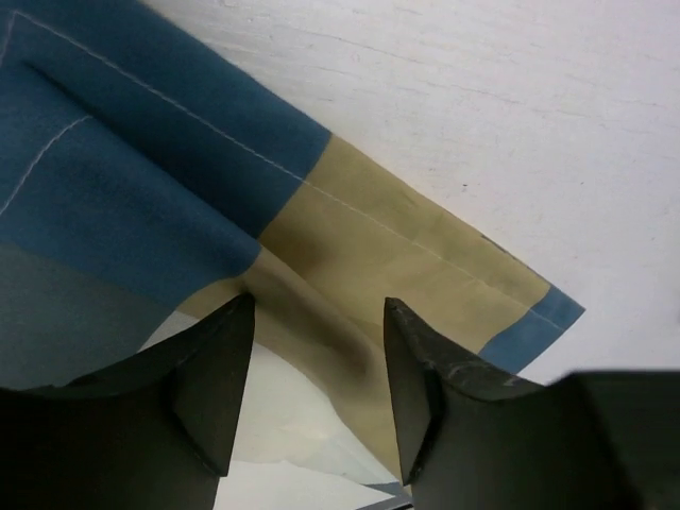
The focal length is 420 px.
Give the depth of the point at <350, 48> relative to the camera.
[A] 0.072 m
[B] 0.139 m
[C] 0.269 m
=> [B] 0.139 m
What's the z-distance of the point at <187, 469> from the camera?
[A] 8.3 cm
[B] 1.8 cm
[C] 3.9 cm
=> [A] 8.3 cm
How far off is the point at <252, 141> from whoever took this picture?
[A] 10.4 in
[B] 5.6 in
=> [B] 5.6 in
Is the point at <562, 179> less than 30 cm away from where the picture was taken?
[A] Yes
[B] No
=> [A] Yes
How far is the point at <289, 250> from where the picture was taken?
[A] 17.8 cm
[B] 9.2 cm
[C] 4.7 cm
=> [A] 17.8 cm
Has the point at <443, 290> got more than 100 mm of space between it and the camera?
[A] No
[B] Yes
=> [B] Yes
